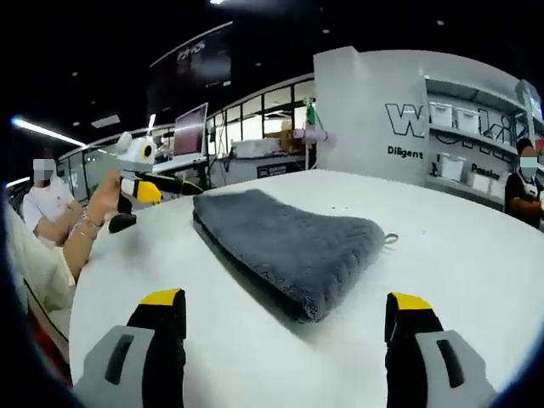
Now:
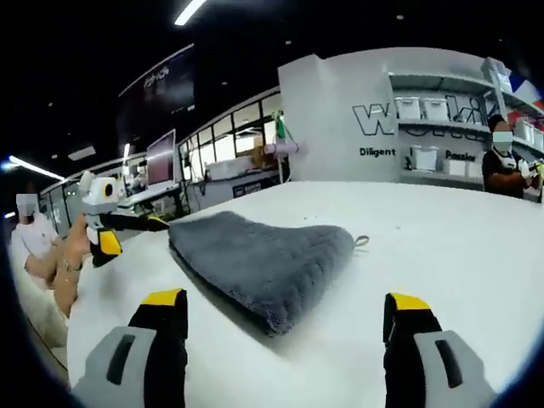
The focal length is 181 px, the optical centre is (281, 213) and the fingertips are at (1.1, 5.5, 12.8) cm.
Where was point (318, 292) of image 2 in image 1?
[351, 284]
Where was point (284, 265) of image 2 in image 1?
[319, 253]
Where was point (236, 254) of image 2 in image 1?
[267, 236]
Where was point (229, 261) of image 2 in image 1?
[260, 242]
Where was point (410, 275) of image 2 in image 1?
[432, 281]
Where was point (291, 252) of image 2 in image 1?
[326, 240]
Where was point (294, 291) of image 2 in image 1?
[333, 279]
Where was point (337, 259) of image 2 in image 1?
[371, 253]
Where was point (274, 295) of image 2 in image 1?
[314, 281]
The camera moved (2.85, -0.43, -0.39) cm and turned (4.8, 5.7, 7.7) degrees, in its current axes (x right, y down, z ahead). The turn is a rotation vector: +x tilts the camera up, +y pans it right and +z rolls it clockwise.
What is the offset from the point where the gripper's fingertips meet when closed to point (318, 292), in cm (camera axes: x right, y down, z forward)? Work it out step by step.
In image 1: (351, 284)
Lens distortion: too large to triangulate
Estimated depth ~ 17.2 cm
Right of the camera ~ 3.8 cm
Down from the camera ~ 8.3 cm
From the fingertips = (right, down, depth) - fingertips = (3.8, 8.3, 17.2) - (1.1, 5.5, 12.8) = (2.7, 2.8, 4.4) cm
Would the fingertips close on that exact spot? no
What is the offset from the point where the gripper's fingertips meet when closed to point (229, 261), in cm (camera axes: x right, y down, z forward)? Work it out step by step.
In image 1: (260, 242)
Lens distortion: too large to triangulate
Estimated depth ~ 22.6 cm
Right of the camera ~ -6.8 cm
Down from the camera ~ 6.4 cm
From the fingertips = (right, down, depth) - fingertips = (-6.8, 6.4, 22.6) - (1.1, 5.5, 12.8) = (-7.9, 0.9, 9.8) cm
Would the fingertips close on that exact spot? no
